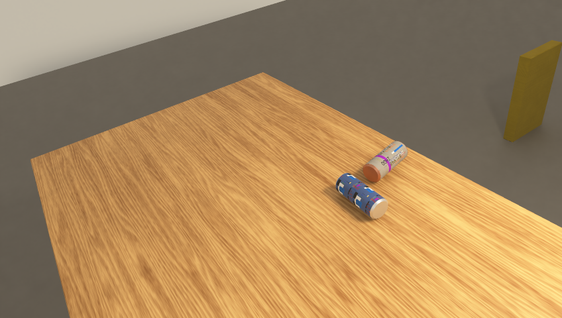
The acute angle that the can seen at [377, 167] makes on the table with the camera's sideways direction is 45°.
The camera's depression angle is 34°.
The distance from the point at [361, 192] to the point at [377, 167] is 105 mm.
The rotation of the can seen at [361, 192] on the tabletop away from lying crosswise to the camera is 59°.
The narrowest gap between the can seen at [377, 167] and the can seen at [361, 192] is 39 mm.
